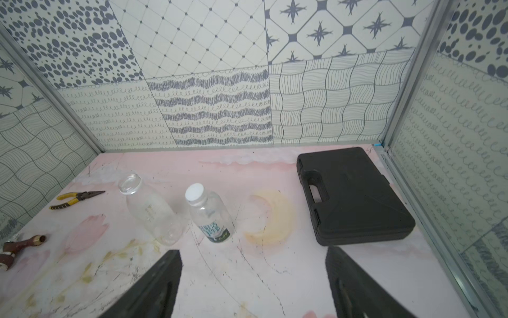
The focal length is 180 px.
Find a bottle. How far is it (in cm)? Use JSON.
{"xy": [149, 207], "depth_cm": 36.5}
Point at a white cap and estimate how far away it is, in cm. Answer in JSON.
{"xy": [194, 191], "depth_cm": 34.6}
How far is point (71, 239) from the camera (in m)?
0.499
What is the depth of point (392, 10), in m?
0.424
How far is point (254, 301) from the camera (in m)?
0.346
